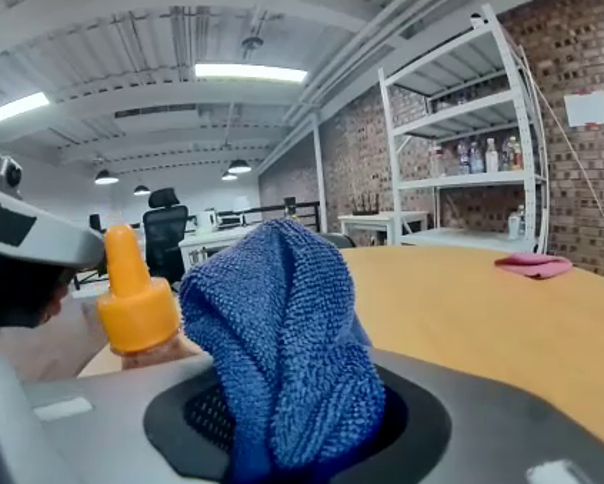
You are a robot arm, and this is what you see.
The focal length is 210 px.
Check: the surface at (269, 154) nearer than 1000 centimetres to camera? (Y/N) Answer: Y
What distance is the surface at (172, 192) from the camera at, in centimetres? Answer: ~190.3 centimetres
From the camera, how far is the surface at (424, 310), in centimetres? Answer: ~31.3 centimetres
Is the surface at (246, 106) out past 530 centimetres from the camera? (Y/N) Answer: N
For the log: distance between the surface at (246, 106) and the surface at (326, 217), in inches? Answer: ~100.5 inches
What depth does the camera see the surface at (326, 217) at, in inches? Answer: ~154.5 inches
